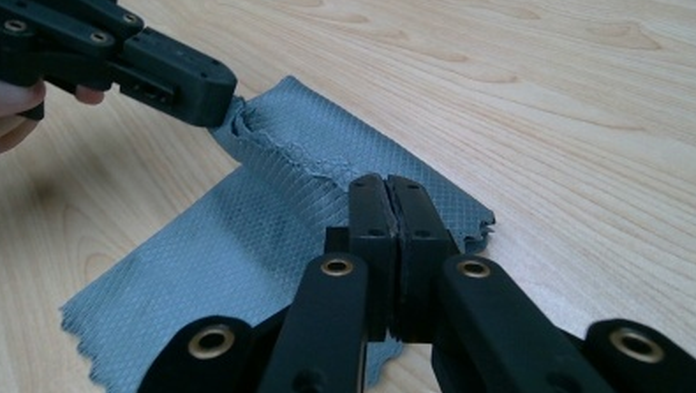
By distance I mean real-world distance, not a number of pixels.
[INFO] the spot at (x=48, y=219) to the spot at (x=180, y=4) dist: 22.9 centimetres
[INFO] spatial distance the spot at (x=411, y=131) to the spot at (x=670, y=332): 13.3 centimetres
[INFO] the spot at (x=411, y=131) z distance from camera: 20.2 centimetres
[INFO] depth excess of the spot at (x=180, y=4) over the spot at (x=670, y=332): 21.9 centimetres
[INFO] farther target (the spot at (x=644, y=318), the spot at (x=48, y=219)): The spot at (x=48, y=219)
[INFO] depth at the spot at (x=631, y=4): 22.8 centimetres
